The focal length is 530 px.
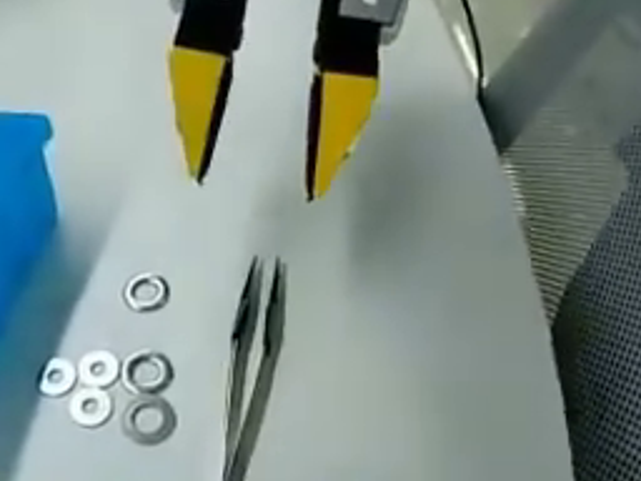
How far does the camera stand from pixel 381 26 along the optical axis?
189 mm

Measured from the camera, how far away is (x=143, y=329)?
0.199 m

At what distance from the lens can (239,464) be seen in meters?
0.167

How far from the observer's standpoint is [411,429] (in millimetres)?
186

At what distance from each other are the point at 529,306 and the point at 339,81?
13.8 cm

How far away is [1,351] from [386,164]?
22.1 cm

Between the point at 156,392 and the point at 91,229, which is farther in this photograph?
the point at 91,229

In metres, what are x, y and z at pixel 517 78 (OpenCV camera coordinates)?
(0.148, -0.117, 0.359)

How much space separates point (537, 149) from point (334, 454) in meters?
0.263

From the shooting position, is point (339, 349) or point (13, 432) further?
point (339, 349)

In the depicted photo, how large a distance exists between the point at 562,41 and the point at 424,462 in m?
0.293

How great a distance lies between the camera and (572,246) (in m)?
0.289

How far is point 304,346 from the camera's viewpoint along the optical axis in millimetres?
205

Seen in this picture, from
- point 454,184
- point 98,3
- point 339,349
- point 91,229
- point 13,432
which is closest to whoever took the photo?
point 13,432

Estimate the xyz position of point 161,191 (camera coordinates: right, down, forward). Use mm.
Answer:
(-80, -25, 258)

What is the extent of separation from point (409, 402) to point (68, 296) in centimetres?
14.6

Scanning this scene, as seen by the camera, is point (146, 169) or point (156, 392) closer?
point (156, 392)

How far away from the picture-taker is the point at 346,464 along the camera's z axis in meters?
0.173

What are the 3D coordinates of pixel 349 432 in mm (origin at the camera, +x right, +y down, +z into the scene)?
(12, 68, 182)

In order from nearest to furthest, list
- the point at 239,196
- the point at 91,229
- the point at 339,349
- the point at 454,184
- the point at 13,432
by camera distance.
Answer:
the point at 13,432 < the point at 339,349 < the point at 91,229 < the point at 239,196 < the point at 454,184

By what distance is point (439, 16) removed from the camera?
49.5cm

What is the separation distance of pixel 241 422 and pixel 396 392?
6.0 cm

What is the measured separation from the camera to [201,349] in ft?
0.647
